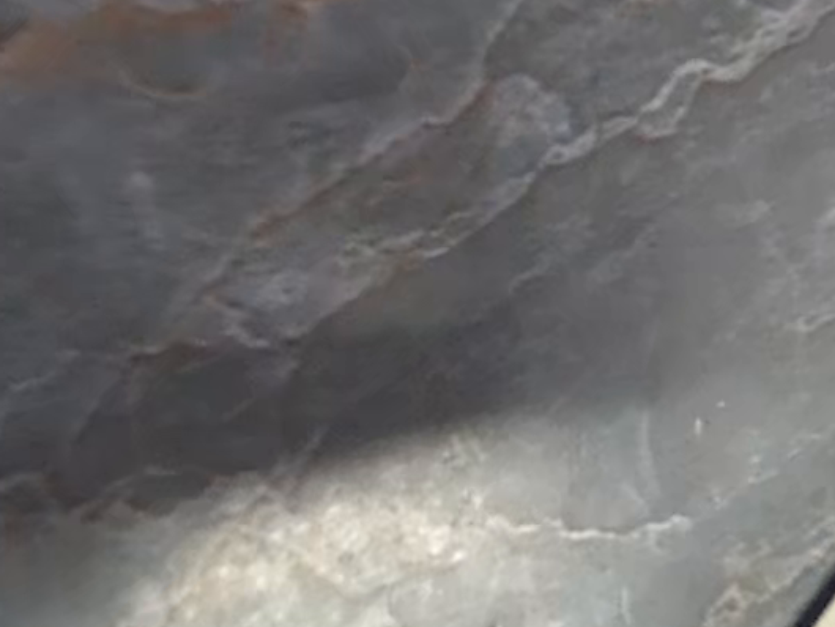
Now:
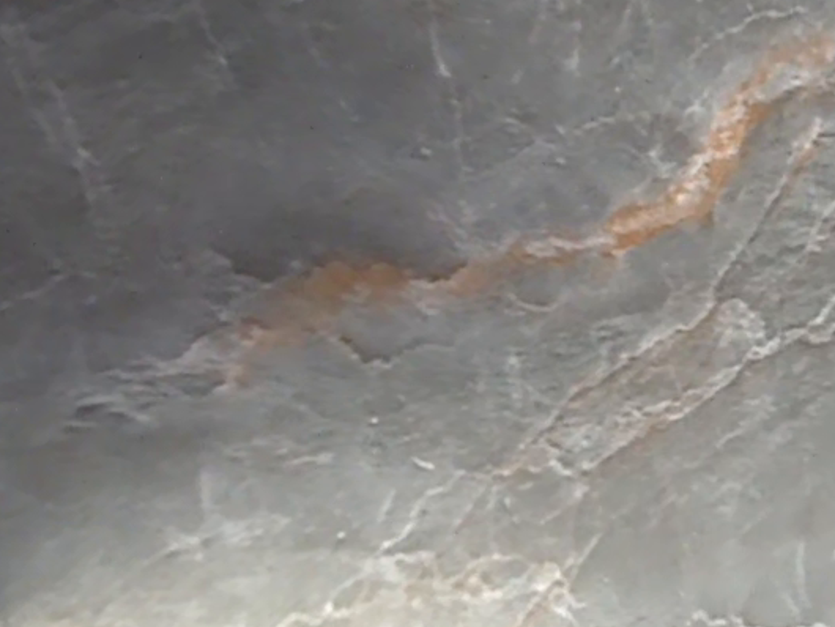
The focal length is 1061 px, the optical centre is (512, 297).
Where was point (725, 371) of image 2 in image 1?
[510, 182]
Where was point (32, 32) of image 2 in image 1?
out of view
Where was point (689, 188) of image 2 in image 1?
out of view
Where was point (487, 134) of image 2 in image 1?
out of view
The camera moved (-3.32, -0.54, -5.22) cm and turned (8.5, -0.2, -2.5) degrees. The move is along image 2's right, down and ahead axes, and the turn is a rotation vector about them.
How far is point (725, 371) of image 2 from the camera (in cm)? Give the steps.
In image 1: (510, 182)
Lens distortion: small
Without the rotation = (510, 182) rotated by (-8.5, 0.2, 2.5) degrees = (515, 340)
Disparity in x = 515 - 725 = -210 px
Pixels from centre = 515 - 512 = 3 px
Depth = (focal length * move right - pixels from centre * move ahead) / disparity = (1061 * (-3.32) - 3 * (-5.22)) / (-210) = (-3522.52 - (-15.66)) / (-210) = -3506.86 / (-210) = 16.7 cm
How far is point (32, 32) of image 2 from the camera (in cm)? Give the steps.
In image 1: out of view, so can't triangulate
Estimated depth: about 11.5 cm
